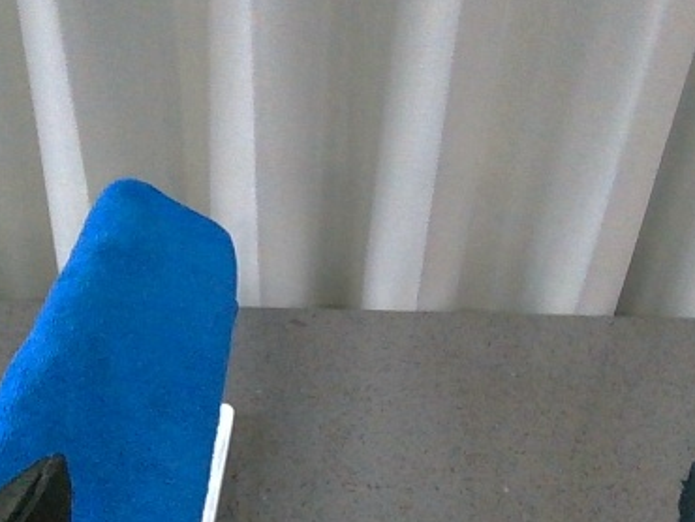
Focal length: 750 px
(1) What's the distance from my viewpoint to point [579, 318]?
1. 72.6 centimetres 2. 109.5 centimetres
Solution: 1. 72.6 centimetres
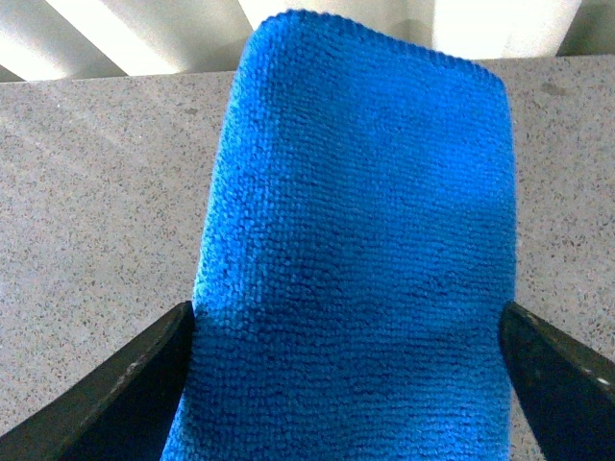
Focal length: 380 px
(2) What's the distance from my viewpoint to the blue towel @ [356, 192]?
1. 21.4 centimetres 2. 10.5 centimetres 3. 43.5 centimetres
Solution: 2. 10.5 centimetres
